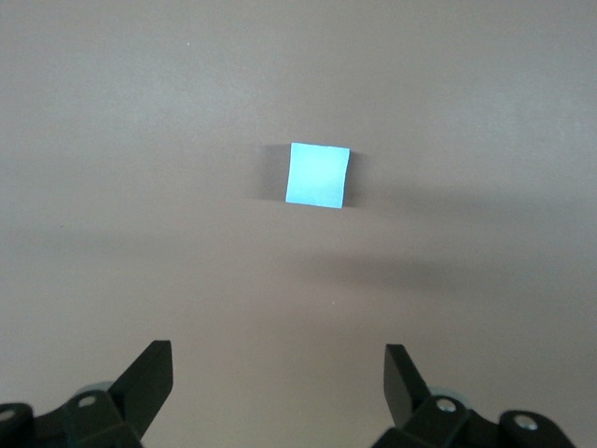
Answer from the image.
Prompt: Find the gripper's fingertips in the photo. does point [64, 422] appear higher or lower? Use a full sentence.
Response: Point [64, 422] is lower in the photo.

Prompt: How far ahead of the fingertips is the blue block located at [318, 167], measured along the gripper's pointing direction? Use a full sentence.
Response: To be level with the blue block located at [318, 167], the gripper must still advance 0.211 m.

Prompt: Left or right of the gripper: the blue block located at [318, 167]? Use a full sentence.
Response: From the hand's current position, the blue block located at [318, 167] is to the right.

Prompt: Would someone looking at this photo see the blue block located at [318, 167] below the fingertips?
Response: No.

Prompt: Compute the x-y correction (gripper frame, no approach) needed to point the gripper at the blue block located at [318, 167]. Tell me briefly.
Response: Go 0.027 m to the right and 0.105 m up.

